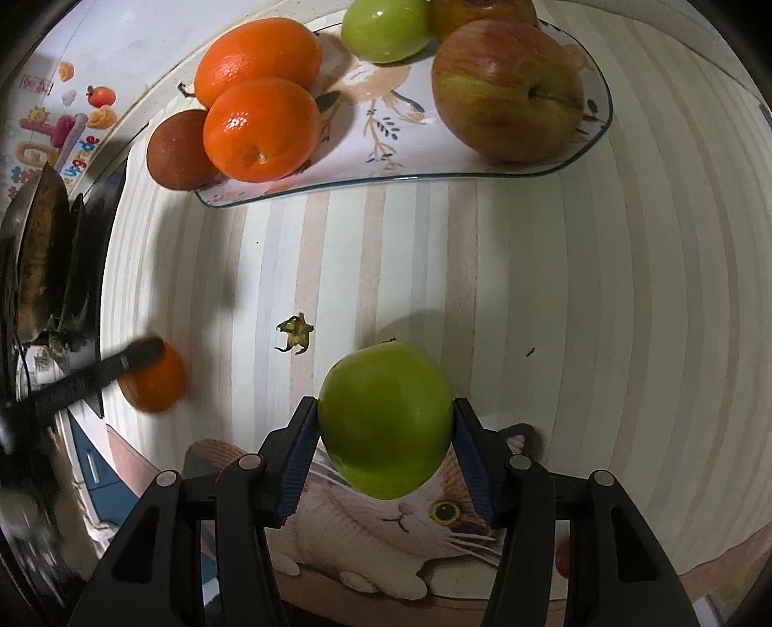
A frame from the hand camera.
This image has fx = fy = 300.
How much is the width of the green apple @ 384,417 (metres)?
0.049 metres
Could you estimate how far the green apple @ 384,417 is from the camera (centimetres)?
8.9 centimetres
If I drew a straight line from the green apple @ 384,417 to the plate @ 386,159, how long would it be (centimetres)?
12.0 centimetres
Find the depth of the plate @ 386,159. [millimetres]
133 millimetres
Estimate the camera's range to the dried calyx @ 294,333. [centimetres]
16.1 centimetres
